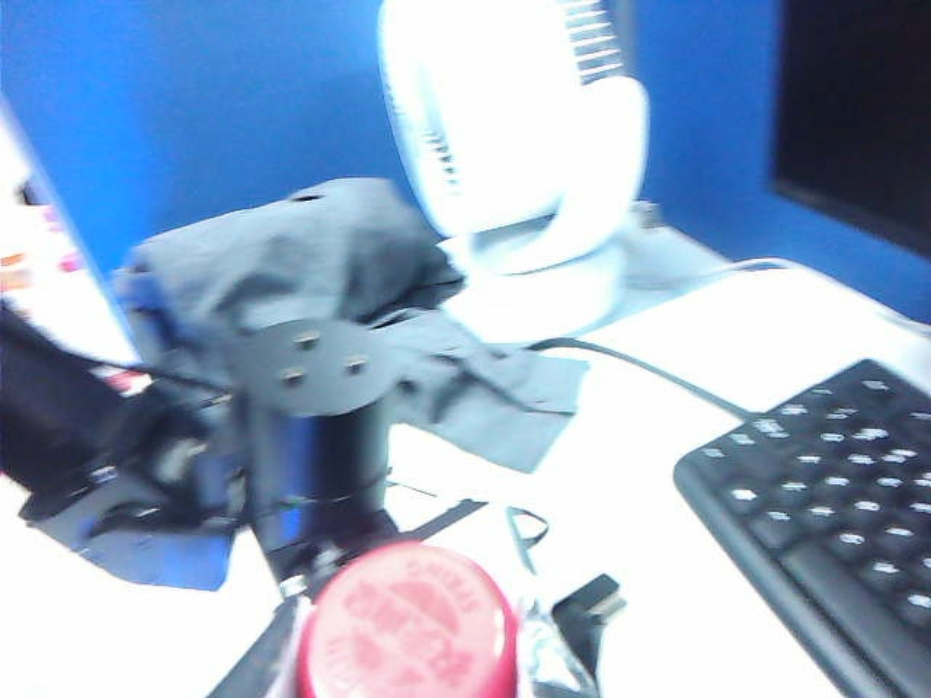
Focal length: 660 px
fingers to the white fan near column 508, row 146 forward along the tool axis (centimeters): 43.5
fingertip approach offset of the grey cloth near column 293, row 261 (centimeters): 37.5
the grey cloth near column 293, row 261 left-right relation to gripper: left
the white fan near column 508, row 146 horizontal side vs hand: right
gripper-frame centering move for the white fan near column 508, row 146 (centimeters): 2.6 right; 4.8 down
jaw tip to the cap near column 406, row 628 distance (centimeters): 0.8
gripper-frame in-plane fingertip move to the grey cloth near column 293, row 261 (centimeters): 12.9 left; 11.5 down
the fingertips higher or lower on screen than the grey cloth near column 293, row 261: lower
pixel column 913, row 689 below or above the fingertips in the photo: below
